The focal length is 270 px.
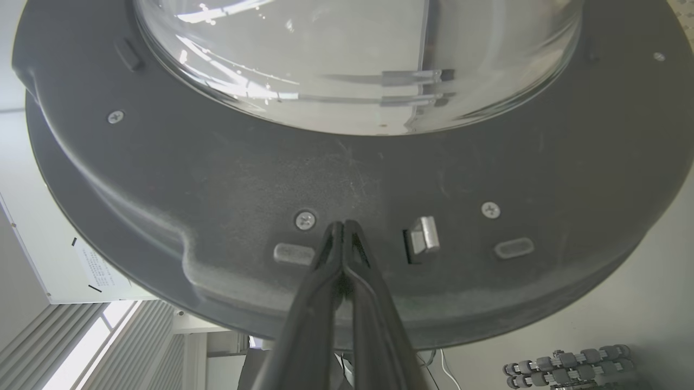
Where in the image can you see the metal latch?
(423, 236)

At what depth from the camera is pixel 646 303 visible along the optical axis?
15.41 inches

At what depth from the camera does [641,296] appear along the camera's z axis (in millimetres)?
396

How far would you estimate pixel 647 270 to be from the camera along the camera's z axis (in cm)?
39.4

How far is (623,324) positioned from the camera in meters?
0.42

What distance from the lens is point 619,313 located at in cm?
42.7

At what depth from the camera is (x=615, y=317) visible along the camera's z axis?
0.43 m
